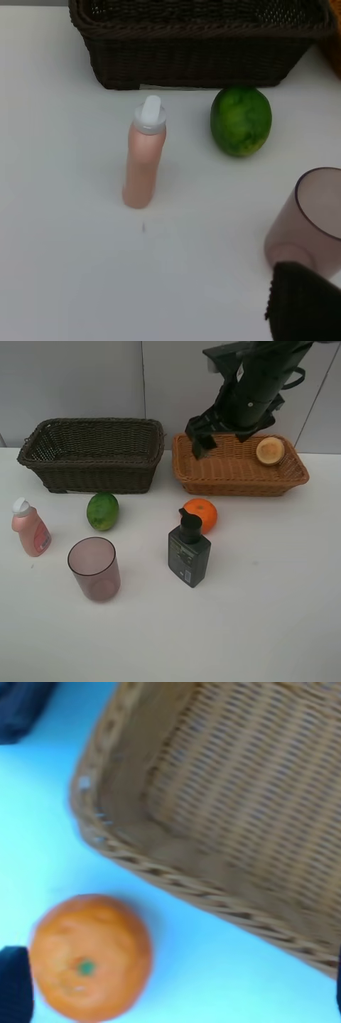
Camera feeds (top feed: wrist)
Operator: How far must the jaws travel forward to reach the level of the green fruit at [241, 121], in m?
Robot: It's 0.324 m.
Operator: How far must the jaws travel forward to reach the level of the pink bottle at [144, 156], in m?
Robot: It's 0.241 m.
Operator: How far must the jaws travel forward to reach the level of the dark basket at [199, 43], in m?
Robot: It's 0.386 m.
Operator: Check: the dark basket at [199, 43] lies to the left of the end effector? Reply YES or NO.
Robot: NO
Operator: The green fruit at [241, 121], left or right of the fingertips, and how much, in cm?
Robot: For the green fruit at [241, 121]: 12.5 cm to the right.
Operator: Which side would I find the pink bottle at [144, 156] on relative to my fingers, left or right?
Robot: I'm going with right.
